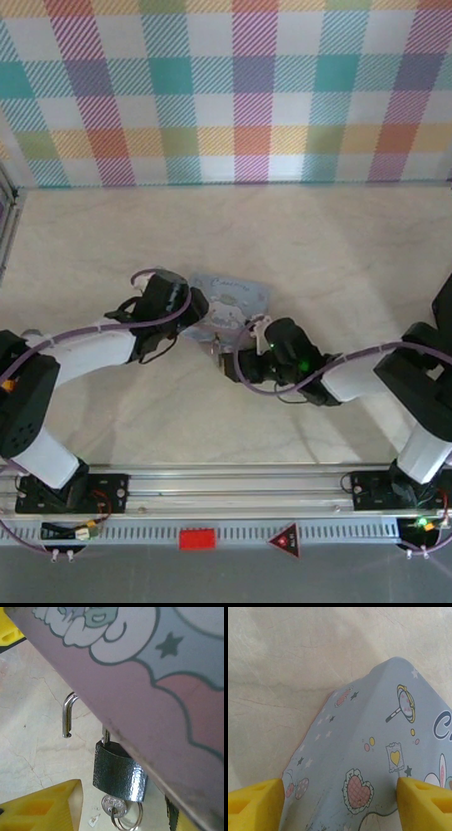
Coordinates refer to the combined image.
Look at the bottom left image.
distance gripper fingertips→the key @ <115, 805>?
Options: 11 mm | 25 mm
25 mm
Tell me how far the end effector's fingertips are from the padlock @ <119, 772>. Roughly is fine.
10 mm
